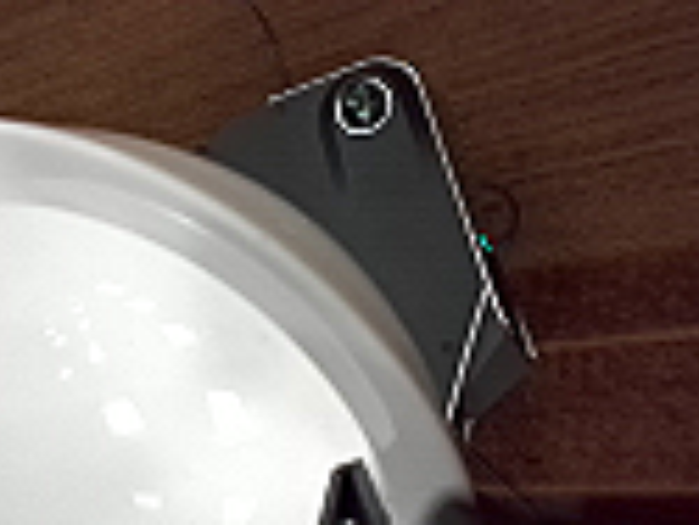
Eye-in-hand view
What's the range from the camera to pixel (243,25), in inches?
I'd estimate 31.9in.
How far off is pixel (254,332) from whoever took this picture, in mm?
It's about 138mm away.
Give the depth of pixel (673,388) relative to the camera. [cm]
Pixel (673,388) sits about 70.5cm away.
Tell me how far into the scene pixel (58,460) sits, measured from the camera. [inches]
The depth is 6.1in.
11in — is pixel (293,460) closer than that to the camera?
Yes
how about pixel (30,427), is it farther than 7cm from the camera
Yes
